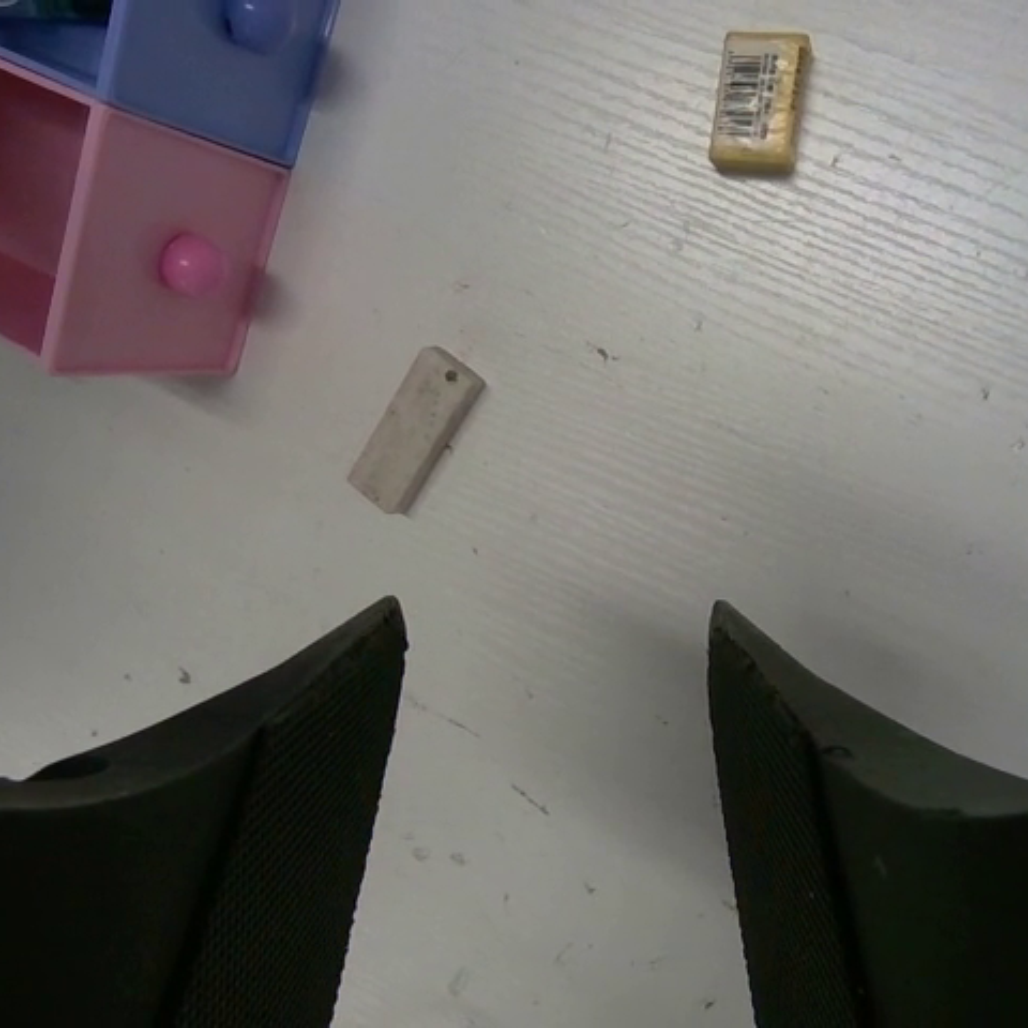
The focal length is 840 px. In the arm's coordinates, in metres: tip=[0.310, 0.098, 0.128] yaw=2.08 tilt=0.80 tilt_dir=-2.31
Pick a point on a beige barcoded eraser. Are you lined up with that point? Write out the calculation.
Beige barcoded eraser: pixel (761, 101)
Spot straight below the gripper: (685, 531)
Error right in the picture ≈ 0.022 m
Error up in the picture ≈ 0.119 m
Picture right, in the arm's axes = (cos(yaw), sin(yaw)) = (cos(2.08), sin(2.08)) = (-0.487, 0.873)
Picture up, in the arm's axes = (-sin(yaw), cos(yaw)) = (-0.873, -0.487)
Move = error right × picture right + error up × picture up = 0.022 × (-0.487, 0.873) + 0.119 × (-0.873, -0.487) = (-0.115, -0.039) m
Goal = tip + move = (0.310, 0.098) + (-0.115, -0.039) = (0.195, 0.059) m
Distance to move = √((-0.115)² + (-0.039)²) = 0.121 m
Lined up (within 0.02 m)? 0.121 ≥ 0.02, so no
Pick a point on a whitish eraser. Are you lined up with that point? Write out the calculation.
Whitish eraser: pixel (416, 429)
Spot straight below the gripper: (685, 531)
Error right in the picture ≈ -0.086 m
Error up in the picture ≈ 0.031 m
Picture right, in the arm's axes = (cos(yaw), sin(yaw)) = (cos(2.08), sin(2.08)) = (-0.487, 0.873)
Picture up, in the arm's axes = (-sin(yaw), cos(yaw)) = (-0.873, -0.487)
Move = error right × picture right + error up × picture up = -0.086 × (-0.487, 0.873) + 0.031 × (-0.873, -0.487) = (0.015, -0.090) m
Goal = tip + move = (0.310, 0.098) + (0.015, -0.090) = (0.325, 0.008) m
Distance to move = √(0.015² + (-0.090)²) = 0.091 m
Lined up (within 0.02 m)? 0.091 ≥ 0.02, so no
